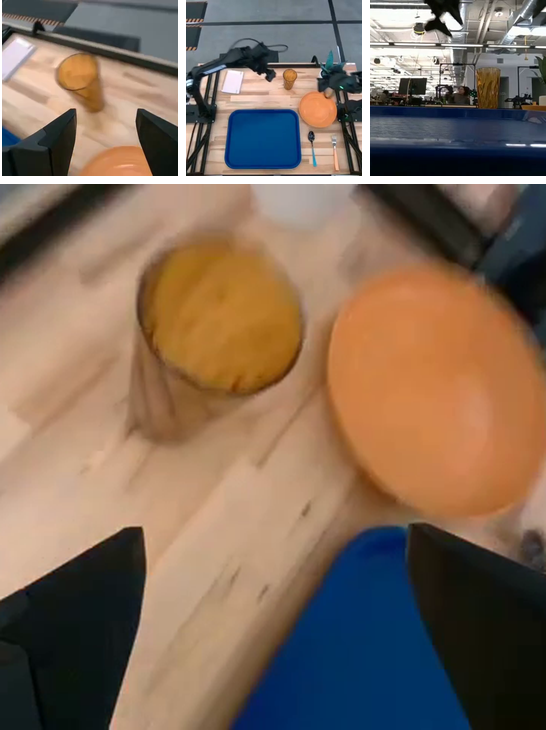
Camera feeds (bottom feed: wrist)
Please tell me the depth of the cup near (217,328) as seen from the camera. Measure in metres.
0.298 m

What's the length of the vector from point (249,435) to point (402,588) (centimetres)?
19.2 cm

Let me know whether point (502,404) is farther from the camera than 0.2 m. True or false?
true

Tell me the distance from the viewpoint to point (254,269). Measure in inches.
10.9 in

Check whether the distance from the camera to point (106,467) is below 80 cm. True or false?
true

